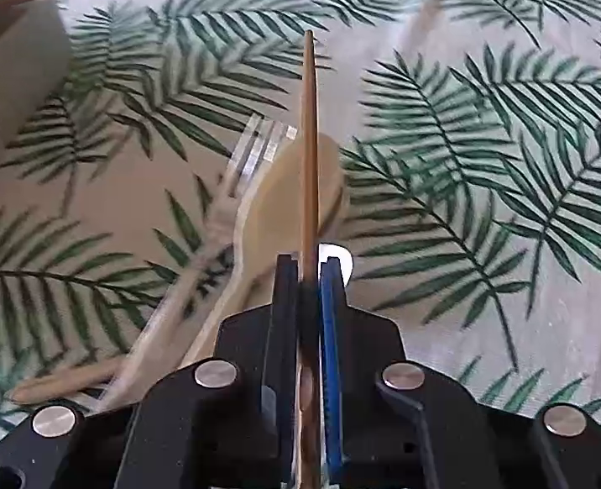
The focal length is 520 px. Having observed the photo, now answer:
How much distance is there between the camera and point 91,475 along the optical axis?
0.07m

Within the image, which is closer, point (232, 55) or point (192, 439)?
point (192, 439)

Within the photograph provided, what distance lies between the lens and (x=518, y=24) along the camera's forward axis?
11.58 inches

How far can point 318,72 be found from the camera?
26.9cm

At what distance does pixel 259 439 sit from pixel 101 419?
26mm

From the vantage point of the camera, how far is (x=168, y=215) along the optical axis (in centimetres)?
22.1

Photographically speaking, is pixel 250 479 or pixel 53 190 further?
pixel 53 190

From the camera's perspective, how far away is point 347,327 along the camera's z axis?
9.8 centimetres

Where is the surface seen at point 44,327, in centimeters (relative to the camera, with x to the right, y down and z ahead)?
(-10.3, 3.7, 19.1)

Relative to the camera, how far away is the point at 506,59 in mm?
275

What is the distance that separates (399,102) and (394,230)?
7.9 centimetres

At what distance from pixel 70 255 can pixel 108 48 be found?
14.9 centimetres

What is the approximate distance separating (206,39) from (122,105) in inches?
2.69

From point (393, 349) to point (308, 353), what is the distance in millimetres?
19

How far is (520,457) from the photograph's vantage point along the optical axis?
7.2 cm

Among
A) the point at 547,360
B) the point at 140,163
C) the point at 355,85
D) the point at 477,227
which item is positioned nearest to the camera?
the point at 547,360

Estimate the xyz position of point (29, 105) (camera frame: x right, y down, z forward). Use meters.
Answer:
(-0.151, -0.071, 0.252)

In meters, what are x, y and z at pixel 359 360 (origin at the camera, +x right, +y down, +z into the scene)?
(0.010, 0.021, 0.090)

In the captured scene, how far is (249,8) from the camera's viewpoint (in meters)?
0.31

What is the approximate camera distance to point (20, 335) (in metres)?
0.19

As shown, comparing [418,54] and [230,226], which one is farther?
[418,54]

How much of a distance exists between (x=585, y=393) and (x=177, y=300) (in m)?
0.16

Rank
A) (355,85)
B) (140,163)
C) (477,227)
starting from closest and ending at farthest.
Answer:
(477,227), (140,163), (355,85)
